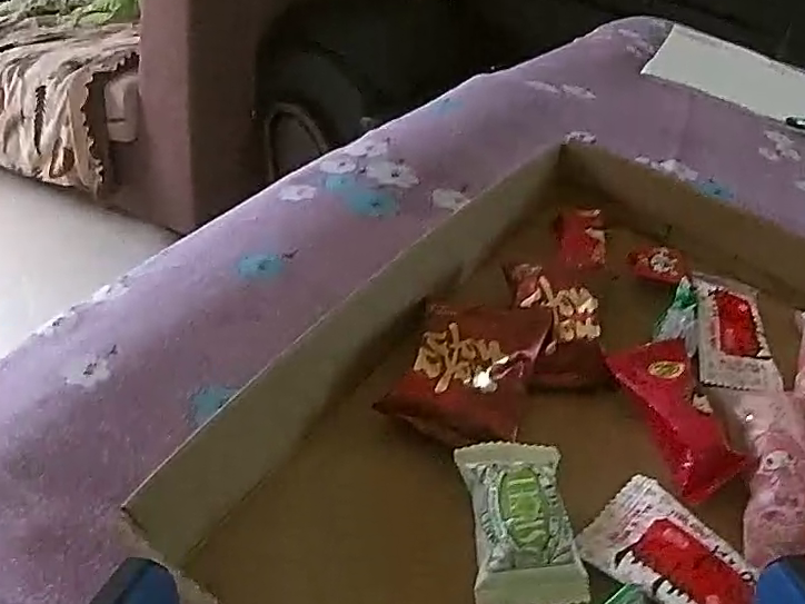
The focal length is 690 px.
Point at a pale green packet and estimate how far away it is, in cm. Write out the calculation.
Position in the image: (522, 527)
Edges: (473, 532), (570, 519)
Apparent span = √((570 - 473)² + (532 - 519)²) = 98 px
Actual span ≈ 3.0 cm
Depth = focal length · actual span / apparent span = 690 · 3.0 / 98 = 21.1 cm
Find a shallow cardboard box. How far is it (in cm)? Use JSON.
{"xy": [320, 365], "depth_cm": 23.4}
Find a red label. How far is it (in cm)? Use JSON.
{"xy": [669, 573], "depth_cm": 19.8}
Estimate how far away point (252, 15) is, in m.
1.23
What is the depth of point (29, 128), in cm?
149.0
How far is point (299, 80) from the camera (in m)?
1.32
